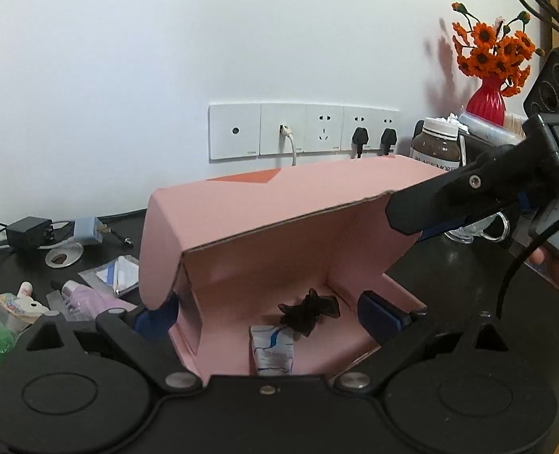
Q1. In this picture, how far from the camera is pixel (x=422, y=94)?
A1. 23.7 inches

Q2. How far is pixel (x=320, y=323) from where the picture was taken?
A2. 9.8 inches

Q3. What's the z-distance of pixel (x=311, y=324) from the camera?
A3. 9.5 inches

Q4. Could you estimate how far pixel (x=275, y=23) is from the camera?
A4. 15.8 inches

